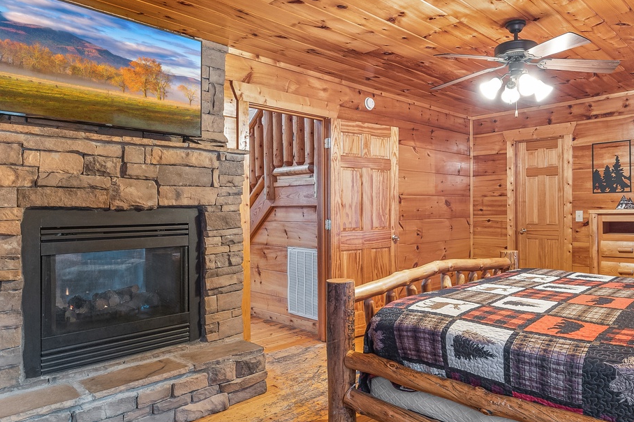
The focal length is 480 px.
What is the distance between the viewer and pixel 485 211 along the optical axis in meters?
5.81

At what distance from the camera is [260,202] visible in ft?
18.1

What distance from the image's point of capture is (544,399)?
1711 millimetres

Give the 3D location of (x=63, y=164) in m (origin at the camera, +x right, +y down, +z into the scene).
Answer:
(-1.37, -0.26, 2.88)

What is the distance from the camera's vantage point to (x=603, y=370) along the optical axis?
156cm

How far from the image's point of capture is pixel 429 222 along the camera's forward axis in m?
5.38

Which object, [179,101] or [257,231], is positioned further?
[257,231]

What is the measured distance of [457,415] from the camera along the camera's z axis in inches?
80.9

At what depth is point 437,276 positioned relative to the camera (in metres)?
3.27

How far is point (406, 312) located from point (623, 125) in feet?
12.8

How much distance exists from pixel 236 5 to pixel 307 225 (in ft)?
7.72

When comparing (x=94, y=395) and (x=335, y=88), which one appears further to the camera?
(x=335, y=88)

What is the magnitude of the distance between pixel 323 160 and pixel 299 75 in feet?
2.57

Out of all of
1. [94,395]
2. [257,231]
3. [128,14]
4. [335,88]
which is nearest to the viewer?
[94,395]

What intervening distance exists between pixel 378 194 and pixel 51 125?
283cm

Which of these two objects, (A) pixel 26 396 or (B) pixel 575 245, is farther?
(B) pixel 575 245

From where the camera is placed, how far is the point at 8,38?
109 inches

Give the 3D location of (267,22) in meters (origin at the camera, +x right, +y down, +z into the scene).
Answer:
(-0.30, -1.25, 3.26)

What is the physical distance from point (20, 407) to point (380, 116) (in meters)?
3.70

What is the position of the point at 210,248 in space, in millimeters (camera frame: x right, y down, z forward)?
(-706, 261, 3450)

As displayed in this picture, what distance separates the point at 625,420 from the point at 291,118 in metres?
4.56

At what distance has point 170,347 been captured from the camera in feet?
10.7

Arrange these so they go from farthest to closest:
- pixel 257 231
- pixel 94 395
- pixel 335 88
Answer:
1. pixel 257 231
2. pixel 335 88
3. pixel 94 395
